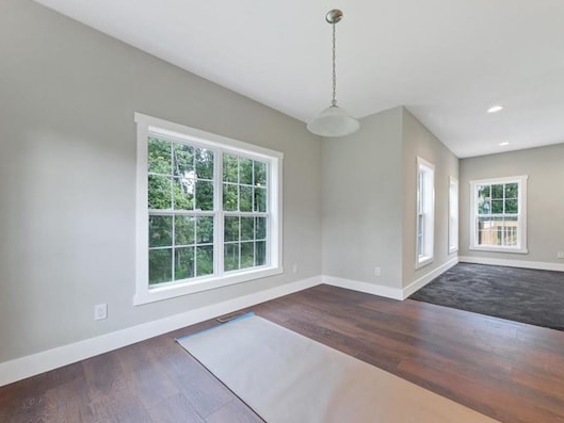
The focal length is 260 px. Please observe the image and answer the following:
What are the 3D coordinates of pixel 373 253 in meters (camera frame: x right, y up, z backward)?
(1.37, -0.62, -3.89)

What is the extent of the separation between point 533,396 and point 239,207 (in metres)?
3.07

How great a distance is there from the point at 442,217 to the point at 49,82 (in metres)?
6.20

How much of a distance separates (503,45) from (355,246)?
2.83 meters

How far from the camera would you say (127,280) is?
2378mm

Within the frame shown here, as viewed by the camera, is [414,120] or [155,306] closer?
[155,306]

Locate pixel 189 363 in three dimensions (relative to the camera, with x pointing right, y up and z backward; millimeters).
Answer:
(-727, -1198, -2055)

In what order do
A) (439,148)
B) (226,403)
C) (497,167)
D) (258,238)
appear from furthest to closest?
(497,167), (439,148), (258,238), (226,403)

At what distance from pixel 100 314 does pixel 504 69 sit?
4600mm

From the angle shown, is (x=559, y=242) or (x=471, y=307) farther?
(x=559, y=242)

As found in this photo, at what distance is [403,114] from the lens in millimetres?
3656

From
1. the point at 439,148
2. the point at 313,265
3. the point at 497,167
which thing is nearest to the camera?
the point at 313,265

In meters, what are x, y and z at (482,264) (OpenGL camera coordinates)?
(4.84, -1.29, -6.22)

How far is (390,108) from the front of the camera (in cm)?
372

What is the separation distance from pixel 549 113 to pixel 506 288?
275 centimetres

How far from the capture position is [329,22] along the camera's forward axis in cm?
214

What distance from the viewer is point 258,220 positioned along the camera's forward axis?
12.1 ft

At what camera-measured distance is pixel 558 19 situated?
208 cm

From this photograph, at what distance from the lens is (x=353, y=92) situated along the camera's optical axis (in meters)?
3.31

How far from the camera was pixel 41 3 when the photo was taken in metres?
2.03

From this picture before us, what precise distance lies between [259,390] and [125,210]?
1.85m

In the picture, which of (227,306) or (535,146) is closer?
(227,306)

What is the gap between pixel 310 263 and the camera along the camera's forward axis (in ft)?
14.2
